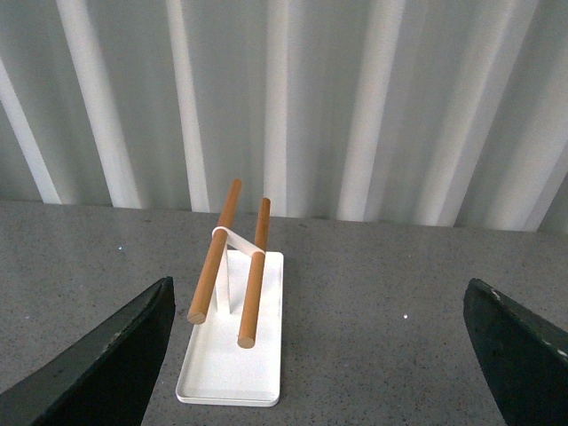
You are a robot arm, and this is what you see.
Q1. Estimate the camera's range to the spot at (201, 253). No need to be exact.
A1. Roughly 572 mm.

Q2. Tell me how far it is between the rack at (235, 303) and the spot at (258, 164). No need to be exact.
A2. Roughly 279 mm.

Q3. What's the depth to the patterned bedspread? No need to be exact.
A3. Patterned bedspread not visible.

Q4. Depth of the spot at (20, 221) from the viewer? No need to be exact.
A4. Roughly 632 mm.

